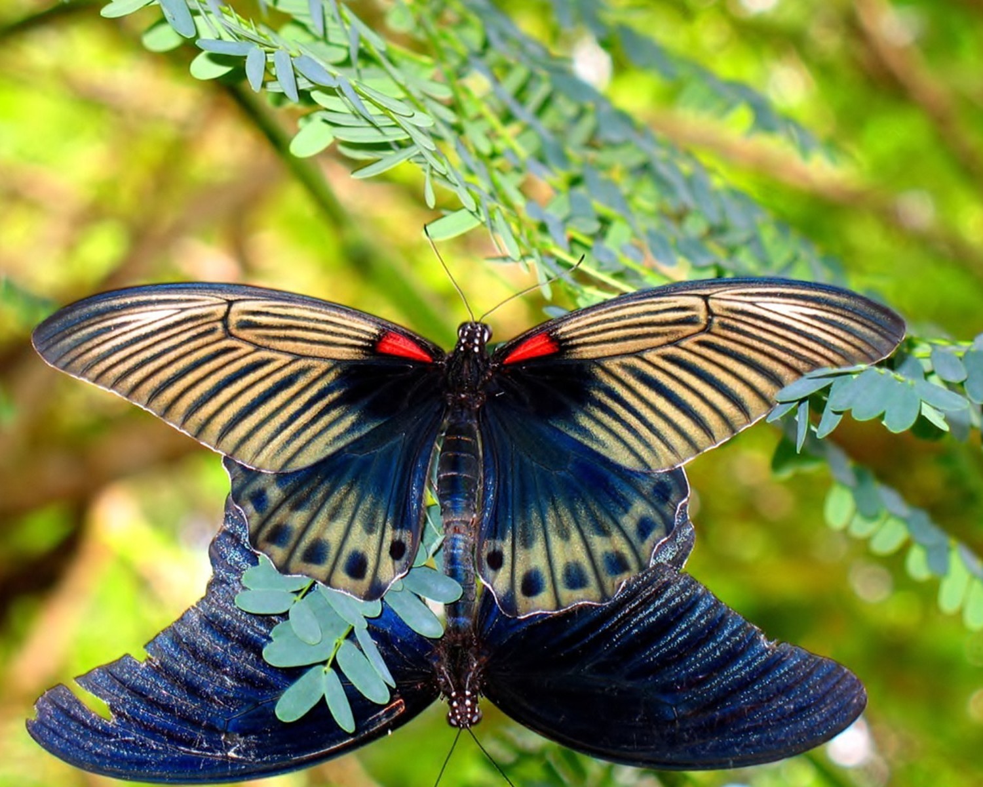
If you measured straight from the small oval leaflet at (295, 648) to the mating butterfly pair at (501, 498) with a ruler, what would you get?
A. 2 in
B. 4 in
A
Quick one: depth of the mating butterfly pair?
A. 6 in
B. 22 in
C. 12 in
C
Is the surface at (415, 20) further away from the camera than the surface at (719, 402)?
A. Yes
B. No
A
